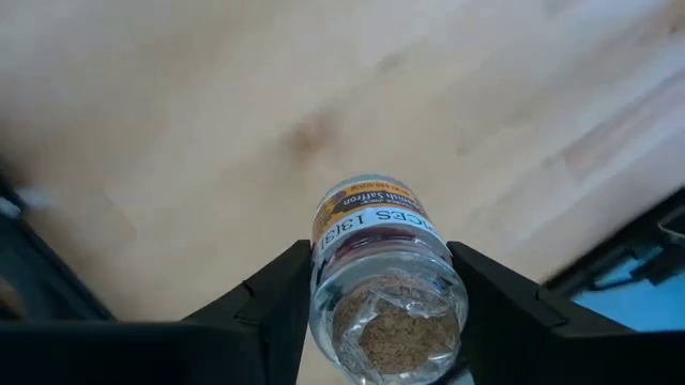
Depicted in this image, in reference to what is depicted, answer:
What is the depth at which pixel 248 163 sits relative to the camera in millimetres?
260

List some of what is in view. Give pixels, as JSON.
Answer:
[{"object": "small clear spice jar", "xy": [380, 280]}]

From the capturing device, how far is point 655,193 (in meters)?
0.307

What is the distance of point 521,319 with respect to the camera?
64mm

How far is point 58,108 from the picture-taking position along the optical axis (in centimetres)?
23.8

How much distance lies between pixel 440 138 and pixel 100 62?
0.252 metres

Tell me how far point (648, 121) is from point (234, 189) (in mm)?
350

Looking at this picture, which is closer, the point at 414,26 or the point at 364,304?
the point at 364,304

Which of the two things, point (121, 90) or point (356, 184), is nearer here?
point (356, 184)

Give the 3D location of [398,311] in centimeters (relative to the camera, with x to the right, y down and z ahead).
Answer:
(1.2, 2.6, 7.7)

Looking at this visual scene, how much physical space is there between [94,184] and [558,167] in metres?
0.365

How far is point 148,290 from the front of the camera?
26.6 centimetres

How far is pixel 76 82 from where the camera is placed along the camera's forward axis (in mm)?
237

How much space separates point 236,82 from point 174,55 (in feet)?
0.148

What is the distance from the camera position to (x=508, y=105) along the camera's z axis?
0.277 meters

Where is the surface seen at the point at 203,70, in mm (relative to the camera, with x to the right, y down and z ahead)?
(-101, -90, 246)

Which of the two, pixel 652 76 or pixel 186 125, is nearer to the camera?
pixel 186 125

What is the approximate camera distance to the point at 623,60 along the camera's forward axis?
0.924 ft
